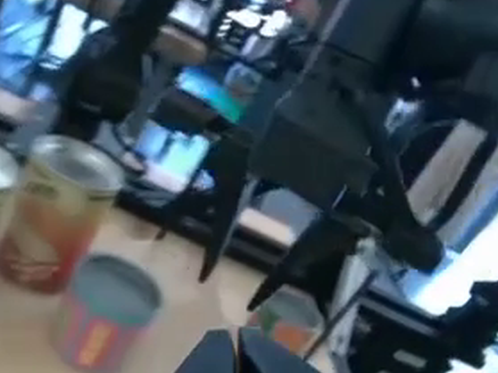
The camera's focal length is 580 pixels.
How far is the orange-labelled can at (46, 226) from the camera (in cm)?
42.4
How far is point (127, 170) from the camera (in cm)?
73.8
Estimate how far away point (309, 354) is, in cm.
62.9
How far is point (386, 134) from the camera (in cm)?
30.3
